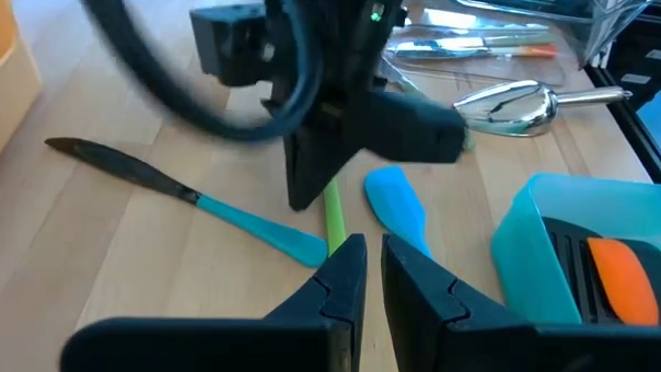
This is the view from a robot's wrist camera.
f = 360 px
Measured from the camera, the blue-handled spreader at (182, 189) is 26.4 centimetres away.
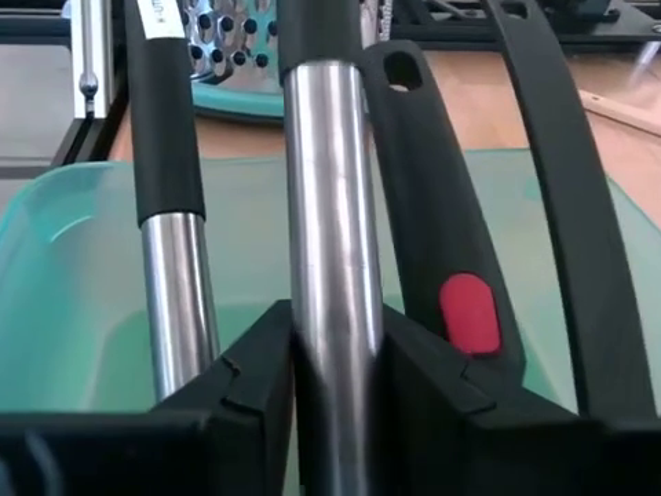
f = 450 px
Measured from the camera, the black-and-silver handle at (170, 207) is 11.3 centimetres away.
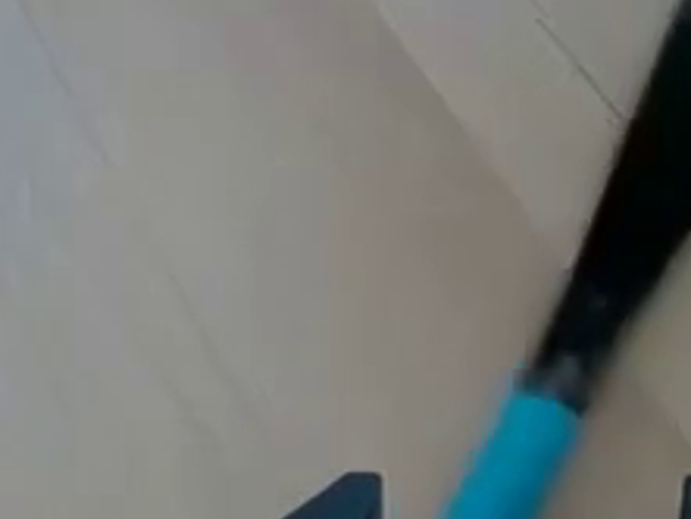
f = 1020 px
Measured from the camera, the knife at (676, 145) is 13.3 centimetres away.
